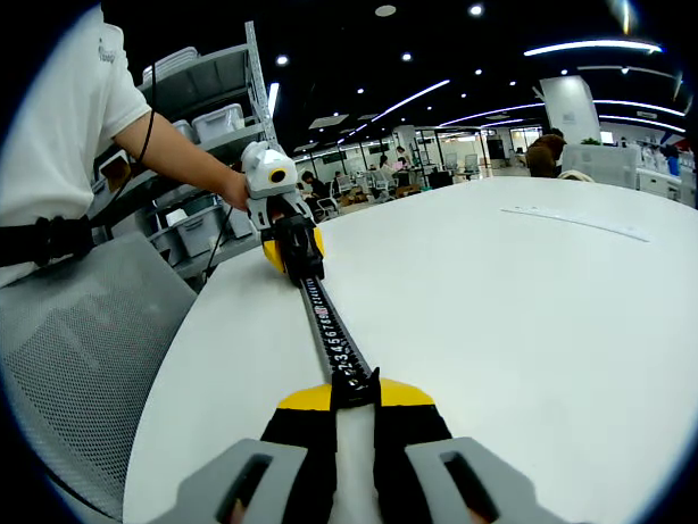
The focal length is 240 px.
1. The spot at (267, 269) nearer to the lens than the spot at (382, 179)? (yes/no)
Yes
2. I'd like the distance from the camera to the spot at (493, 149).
About 4.92 m
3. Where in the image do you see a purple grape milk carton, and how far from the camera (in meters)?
No purple grape milk carton visible
